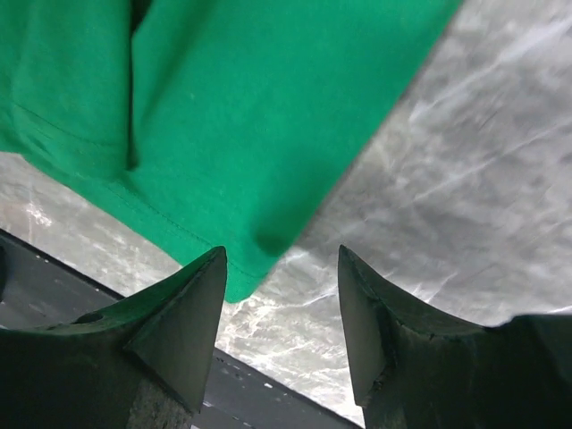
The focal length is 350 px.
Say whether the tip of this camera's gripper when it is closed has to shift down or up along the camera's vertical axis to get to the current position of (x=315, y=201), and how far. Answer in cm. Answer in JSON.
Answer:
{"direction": "up", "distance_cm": 2.3}

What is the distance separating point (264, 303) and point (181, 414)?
0.110 m

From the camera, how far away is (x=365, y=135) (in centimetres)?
12.9

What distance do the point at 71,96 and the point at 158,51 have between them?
0.039 metres

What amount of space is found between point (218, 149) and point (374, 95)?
6.5 cm

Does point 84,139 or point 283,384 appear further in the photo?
point 283,384

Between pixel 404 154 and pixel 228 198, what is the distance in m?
0.077

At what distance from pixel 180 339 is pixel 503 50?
125mm

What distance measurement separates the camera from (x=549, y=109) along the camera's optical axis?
11.0cm

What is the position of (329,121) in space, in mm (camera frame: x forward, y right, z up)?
(128, 13, 33)

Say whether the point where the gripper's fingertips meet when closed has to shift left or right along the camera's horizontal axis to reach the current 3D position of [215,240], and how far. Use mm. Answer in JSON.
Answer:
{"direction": "left", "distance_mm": 33}

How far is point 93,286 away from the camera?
244mm

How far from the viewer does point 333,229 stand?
0.159m

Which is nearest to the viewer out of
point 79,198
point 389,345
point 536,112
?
point 389,345

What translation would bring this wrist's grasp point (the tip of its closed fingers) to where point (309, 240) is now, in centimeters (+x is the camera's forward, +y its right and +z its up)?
(1.8, 1.3, 0.5)

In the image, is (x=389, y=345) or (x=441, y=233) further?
(x=441, y=233)

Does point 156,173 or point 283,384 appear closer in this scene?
point 156,173

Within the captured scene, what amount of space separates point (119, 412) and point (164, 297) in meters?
0.030

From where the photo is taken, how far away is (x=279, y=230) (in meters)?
0.161

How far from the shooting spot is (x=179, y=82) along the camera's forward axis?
5.24 inches

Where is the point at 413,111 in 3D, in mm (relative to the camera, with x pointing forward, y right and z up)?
(123, 42, 36)

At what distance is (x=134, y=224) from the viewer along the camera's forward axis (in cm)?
18.9

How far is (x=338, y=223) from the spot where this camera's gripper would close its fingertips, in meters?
0.030

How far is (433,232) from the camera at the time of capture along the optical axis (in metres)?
0.146

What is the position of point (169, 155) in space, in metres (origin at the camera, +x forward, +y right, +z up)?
(0.153, -0.054, 0.025)

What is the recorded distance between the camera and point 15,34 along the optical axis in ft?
0.427

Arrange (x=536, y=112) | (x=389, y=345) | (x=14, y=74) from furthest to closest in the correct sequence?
1. (x=14, y=74)
2. (x=536, y=112)
3. (x=389, y=345)
